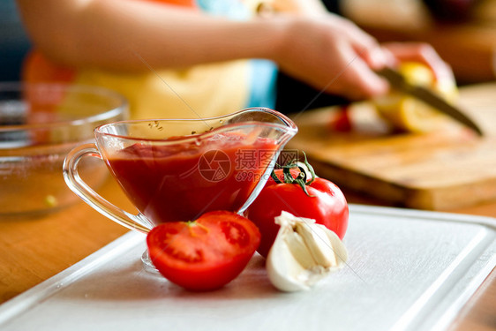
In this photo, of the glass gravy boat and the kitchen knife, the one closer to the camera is the glass gravy boat.
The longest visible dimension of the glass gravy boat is 6 inches.
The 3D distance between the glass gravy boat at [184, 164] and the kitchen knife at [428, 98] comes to 17 inches.
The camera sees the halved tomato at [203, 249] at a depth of 20 inches.
